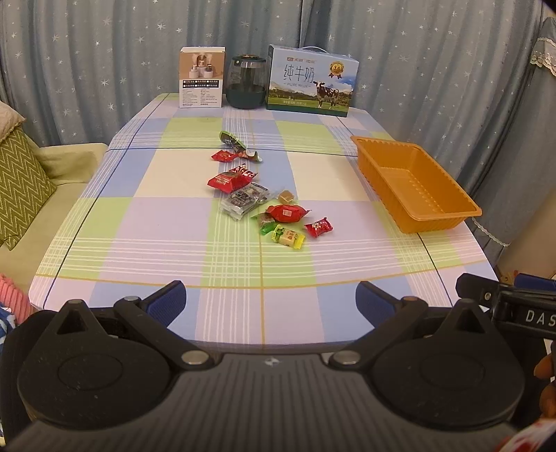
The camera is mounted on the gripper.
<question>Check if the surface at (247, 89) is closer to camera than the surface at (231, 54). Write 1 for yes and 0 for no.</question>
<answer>1</answer>
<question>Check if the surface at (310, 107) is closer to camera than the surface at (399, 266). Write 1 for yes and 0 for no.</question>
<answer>0</answer>
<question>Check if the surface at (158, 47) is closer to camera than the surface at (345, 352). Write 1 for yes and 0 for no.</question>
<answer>0</answer>
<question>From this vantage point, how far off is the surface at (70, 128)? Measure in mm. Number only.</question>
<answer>898</answer>
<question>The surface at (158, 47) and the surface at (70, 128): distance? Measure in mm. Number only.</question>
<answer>592</answer>
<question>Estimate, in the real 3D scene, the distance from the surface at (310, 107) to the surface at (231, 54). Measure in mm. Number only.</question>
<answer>406</answer>
